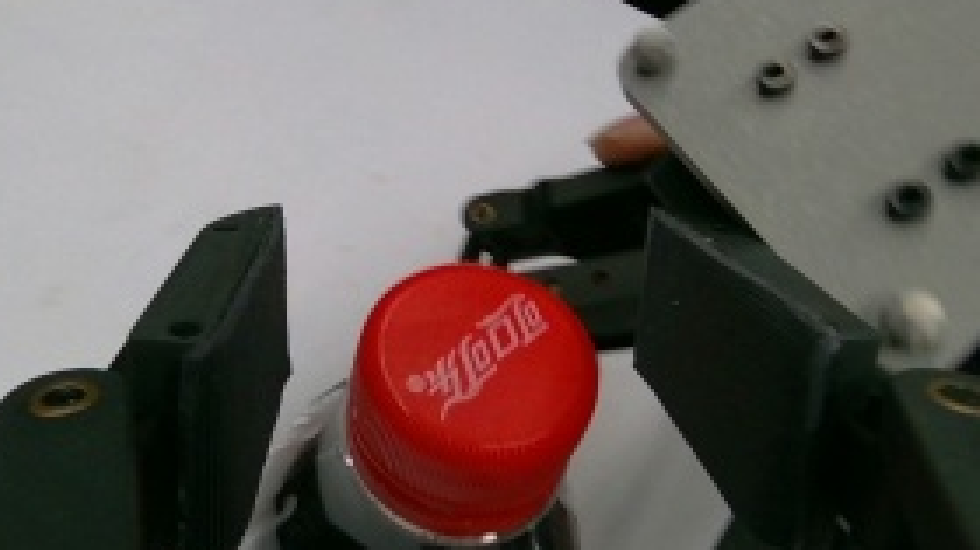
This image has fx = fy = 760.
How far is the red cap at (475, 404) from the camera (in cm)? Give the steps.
Actual span ~ 2.8 cm
Opposite edges: (357, 348), (572, 451)
Apparent span = sqrt((572 - 357)**2 + (451 - 348)**2) = 238 px
Depth = focal length * actual span / apparent span = 760 * 2.8 / 238 = 8.9 cm
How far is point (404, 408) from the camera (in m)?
0.086
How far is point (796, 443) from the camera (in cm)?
7.6
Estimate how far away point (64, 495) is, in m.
0.059
